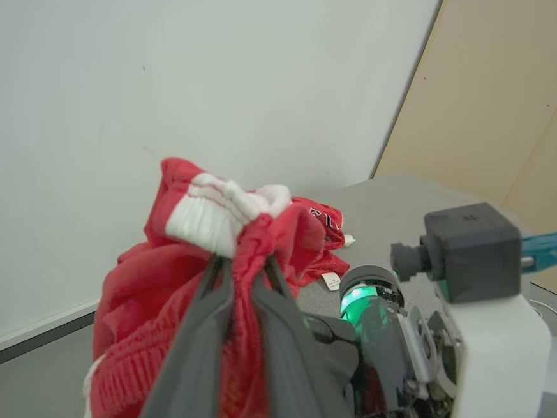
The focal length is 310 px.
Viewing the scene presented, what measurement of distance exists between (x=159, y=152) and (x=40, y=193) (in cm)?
24.9

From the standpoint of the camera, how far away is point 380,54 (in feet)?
4.244

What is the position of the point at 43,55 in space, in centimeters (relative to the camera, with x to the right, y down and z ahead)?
(-35.3, -23.4, 42.5)

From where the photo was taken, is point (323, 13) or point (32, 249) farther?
point (323, 13)

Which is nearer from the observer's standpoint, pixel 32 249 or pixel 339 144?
pixel 32 249

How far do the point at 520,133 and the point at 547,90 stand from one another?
172 mm

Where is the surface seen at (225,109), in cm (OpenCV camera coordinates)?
(-13.1, -24.5, 76.6)

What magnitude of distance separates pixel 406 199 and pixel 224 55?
669 millimetres

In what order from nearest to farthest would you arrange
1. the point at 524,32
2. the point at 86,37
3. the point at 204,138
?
the point at 86,37, the point at 204,138, the point at 524,32

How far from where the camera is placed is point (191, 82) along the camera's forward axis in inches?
25.93

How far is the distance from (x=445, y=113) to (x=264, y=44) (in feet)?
3.409

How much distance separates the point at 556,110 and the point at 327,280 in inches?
48.45

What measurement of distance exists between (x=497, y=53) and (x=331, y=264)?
4.415ft

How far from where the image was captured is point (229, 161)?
84.6 centimetres

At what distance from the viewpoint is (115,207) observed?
621 mm

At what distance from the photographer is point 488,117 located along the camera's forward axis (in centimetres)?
141.9

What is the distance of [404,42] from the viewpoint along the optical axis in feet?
4.673

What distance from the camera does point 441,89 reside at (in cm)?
147.2

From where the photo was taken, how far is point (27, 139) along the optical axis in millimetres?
445

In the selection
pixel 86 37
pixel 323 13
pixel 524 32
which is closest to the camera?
pixel 86 37

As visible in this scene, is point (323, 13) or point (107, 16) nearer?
point (107, 16)

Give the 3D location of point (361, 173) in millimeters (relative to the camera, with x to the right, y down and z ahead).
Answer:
(402, -170, 1609)

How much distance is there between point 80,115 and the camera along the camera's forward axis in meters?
0.500
